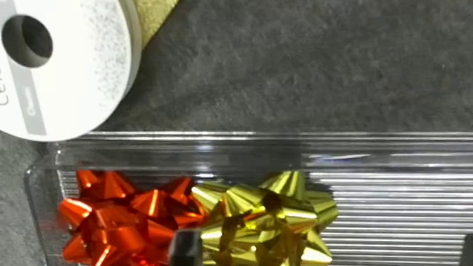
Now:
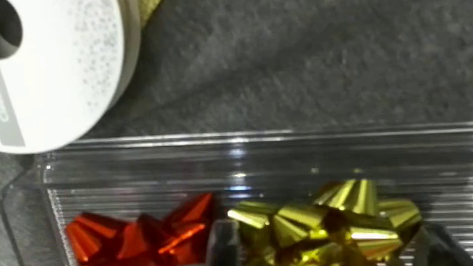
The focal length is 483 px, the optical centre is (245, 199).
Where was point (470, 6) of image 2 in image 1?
[385, 49]
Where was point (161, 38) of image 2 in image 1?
[157, 57]
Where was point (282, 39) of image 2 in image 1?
[249, 64]
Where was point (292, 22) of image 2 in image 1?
[257, 52]
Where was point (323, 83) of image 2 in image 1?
[279, 98]
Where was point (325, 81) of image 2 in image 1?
[281, 96]
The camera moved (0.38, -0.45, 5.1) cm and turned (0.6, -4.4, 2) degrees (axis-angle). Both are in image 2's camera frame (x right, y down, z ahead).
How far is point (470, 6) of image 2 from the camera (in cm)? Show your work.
Match in image 1: (385, 49)
Lens distortion: small
With the camera's turn undone = (385, 49) rotated by (-0.6, 4.4, -2) degrees = (420, 45)
Disparity in x = 420 - 470 = -50 px
Pixels from centre = 420 - 245 = 175 px
Depth = (focal length * move right - pixels from centre * move ahead) / disparity = (483 * 0.38 - 175 * 5.1) / (-50) = (183.54 - 892.5) / (-50) = -708.96 / (-50) = 14.2 cm
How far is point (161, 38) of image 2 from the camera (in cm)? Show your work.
Match in image 1: (157, 57)
Lens distortion: small
With the camera's turn undone = (157, 57) rotated by (-0.6, 4.4, -2) degrees = (190, 67)
Disparity in x = 190 - 161 = 29 px
Pixels from centre = 190 - 245 = -55 px
Depth = (focal length * move right - pixels from centre * move ahead) / disparity = (483 * 0.38 - (-55) * 5.1) / 29 = (183.54 - (-280.5)) / 29 = 464.04 / 29 = 16.0 cm
